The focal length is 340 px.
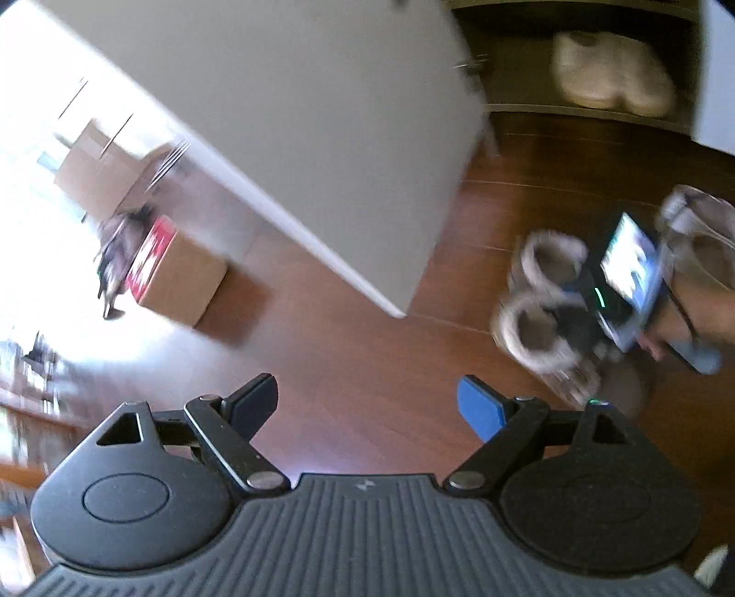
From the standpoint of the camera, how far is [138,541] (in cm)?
3.6

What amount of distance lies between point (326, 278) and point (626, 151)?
60.9 cm

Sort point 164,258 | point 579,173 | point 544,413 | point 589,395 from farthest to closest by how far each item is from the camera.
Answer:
1. point 164,258
2. point 579,173
3. point 589,395
4. point 544,413

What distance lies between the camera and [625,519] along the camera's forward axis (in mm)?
40

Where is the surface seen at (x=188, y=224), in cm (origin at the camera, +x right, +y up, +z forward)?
(-65.8, 28.4, 109.5)

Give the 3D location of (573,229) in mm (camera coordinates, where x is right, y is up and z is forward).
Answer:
(303, 111, 448)

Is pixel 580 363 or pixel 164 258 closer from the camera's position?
pixel 580 363

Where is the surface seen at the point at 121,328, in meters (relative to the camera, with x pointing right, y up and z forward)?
(-1.040, -0.104, 1.162)

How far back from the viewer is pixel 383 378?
1.713 feet

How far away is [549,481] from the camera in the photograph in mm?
56

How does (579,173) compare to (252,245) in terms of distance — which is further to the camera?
(252,245)

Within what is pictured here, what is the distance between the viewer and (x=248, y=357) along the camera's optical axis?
0.692 meters

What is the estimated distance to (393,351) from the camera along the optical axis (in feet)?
1.742

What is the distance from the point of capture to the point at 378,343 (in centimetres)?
54.9

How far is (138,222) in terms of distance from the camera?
1420 mm

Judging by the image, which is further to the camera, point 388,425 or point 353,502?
point 388,425

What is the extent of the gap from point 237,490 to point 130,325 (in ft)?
4.583

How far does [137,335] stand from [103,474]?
1283mm

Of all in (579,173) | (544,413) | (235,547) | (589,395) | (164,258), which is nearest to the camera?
(235,547)

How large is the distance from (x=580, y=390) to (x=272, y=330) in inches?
22.11

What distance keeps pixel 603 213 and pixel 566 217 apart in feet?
0.210

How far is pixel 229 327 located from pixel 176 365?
0.254 metres

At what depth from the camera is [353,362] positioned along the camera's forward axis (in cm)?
56.0
